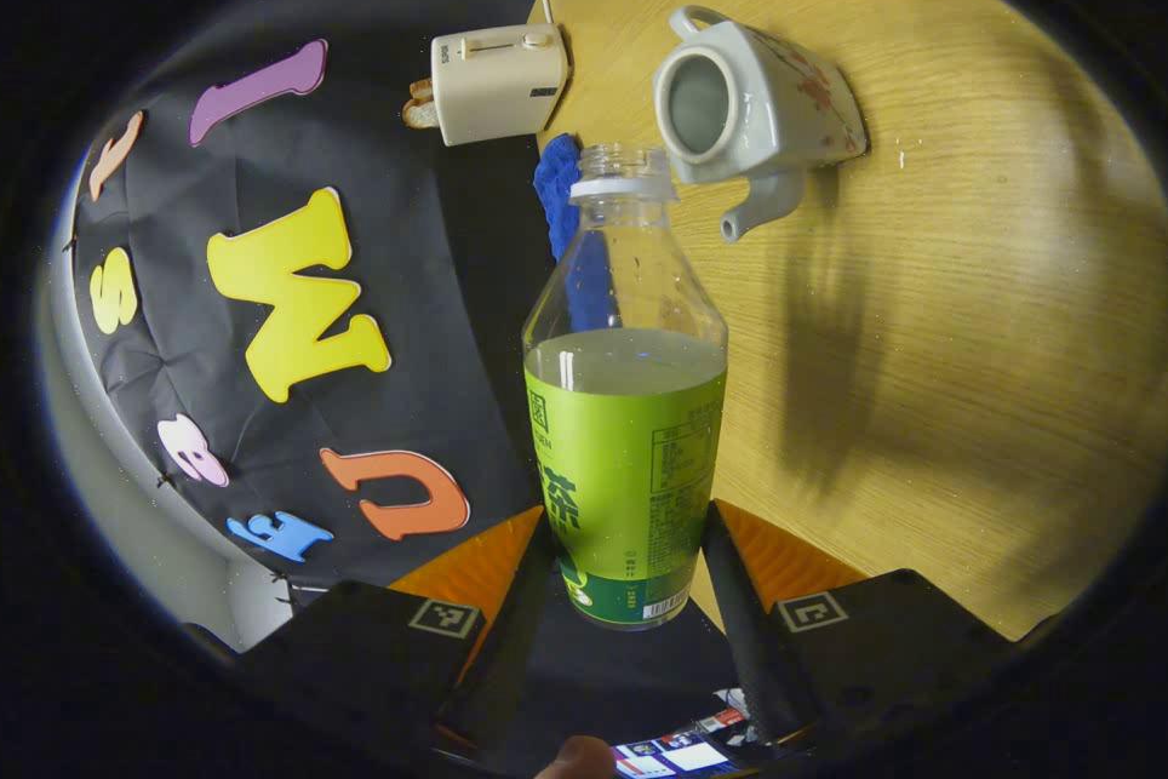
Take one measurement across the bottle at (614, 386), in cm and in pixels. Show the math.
Physical span ≈ 5.1 cm
Endpoints: (527, 382), (723, 391)
Span in pixels = √((723 - 527)² + (391 - 382)²) = 196 px
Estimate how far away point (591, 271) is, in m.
0.095
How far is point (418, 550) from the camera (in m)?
0.696
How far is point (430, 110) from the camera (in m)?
0.348
